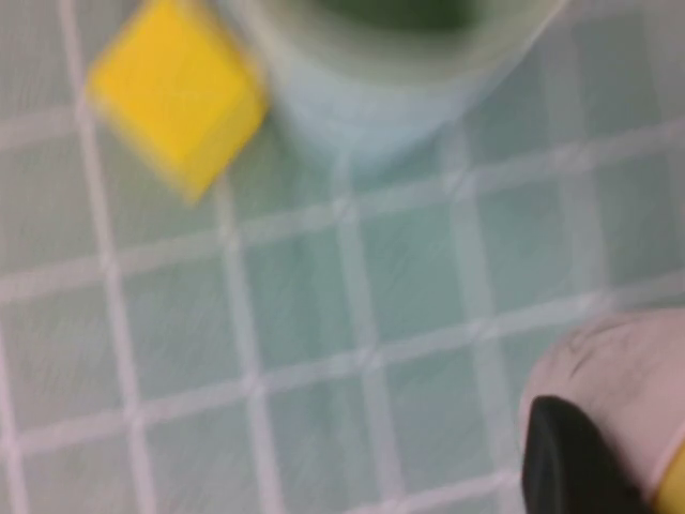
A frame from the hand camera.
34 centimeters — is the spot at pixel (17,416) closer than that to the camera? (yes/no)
yes

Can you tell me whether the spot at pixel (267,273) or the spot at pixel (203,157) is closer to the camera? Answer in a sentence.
That would be the spot at pixel (203,157).

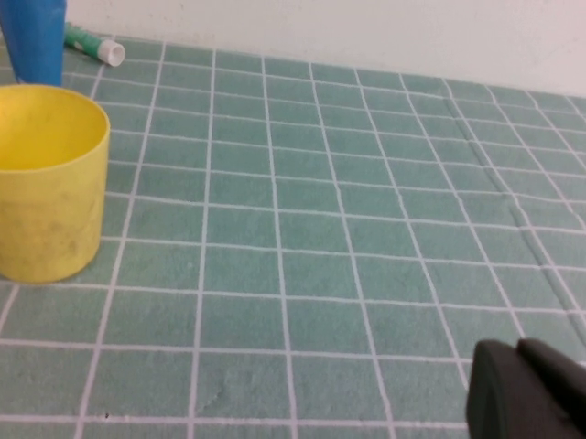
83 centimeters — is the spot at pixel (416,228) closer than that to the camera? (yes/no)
yes

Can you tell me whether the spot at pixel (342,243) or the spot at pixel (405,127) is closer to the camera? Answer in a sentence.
That would be the spot at pixel (342,243).

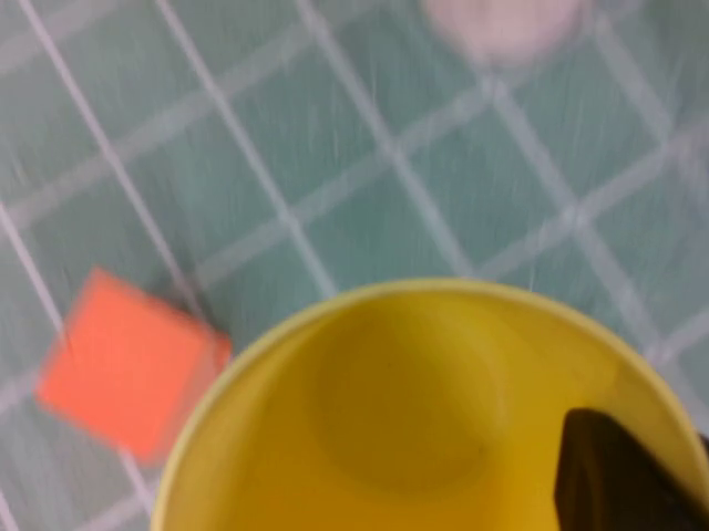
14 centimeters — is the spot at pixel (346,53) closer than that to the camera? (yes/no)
no

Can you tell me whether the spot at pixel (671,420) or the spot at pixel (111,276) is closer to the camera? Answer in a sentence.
That would be the spot at pixel (671,420).

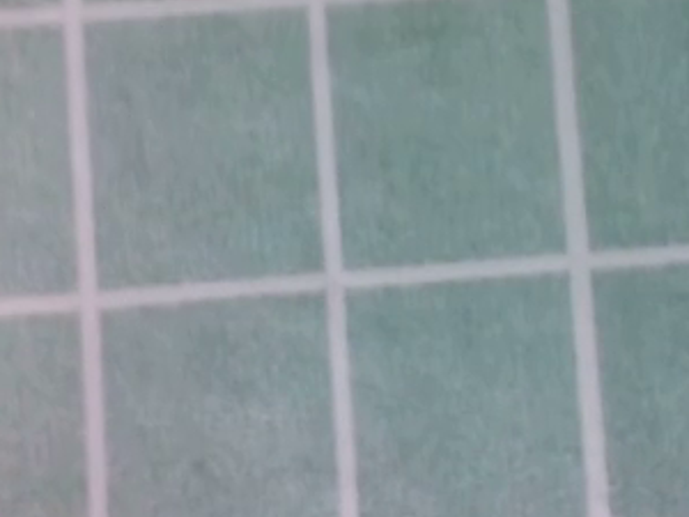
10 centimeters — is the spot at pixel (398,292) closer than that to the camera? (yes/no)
no

